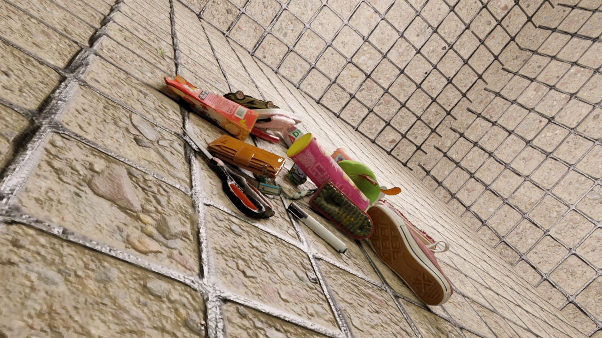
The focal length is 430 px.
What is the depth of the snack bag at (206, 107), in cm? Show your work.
Opposite edges: (164, 79), (254, 123)
True size across the line of sight ≈ 21.8 cm
Size in pixels = √((254 - 164)² + (123 - 79)²) = 100 px
Depth = focal length · true size / size in pixels = 430 · 21.8 / 100 = 93.7 cm
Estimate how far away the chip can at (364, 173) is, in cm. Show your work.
Opposite edges: (335, 150), (381, 198)
True size across the line of sight ≈ 21.3 cm
Size in pixels = √((381 - 335)² + (198 - 150)²) = 66 px
Depth = focal length · true size / size in pixels = 430 · 21.3 / 66 = 138.8 cm
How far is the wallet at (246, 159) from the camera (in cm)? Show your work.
Opposite edges: (209, 143), (280, 171)
True size across the line of sight ≈ 14.0 cm
Size in pixels = √((280 - 209)² + (171 - 143)²) = 76 px
Depth = focal length · true size / size in pixels = 430 · 14.0 / 76 = 79.2 cm
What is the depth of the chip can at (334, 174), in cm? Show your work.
Opposite edges: (299, 137), (363, 211)
True size across the line of sight ≈ 21.6 cm
Size in pixels = √((363 - 299)² + (211 - 137)²) = 98 px
Depth = focal length · true size / size in pixels = 430 · 21.6 / 98 = 94.8 cm
